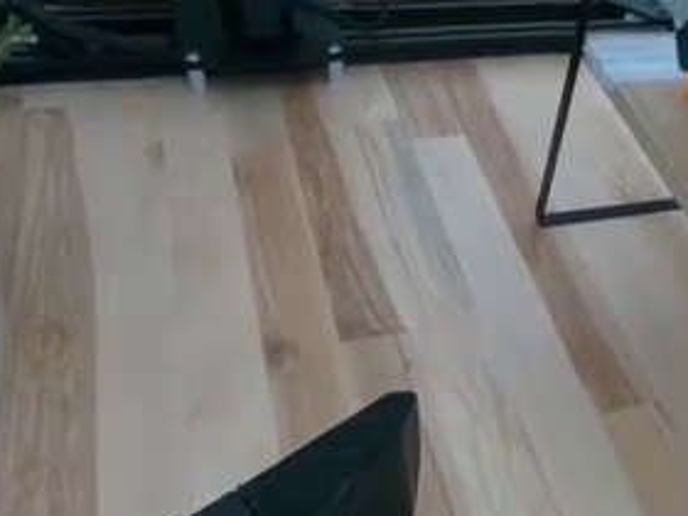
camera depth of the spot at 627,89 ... 411 millimeters
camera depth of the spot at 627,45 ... 442 millimeters
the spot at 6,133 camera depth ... 619 millimeters
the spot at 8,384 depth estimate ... 466 millimeters
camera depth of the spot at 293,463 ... 83 millimeters
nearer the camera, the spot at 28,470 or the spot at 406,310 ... the spot at 28,470
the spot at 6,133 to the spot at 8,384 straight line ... 223 millimeters
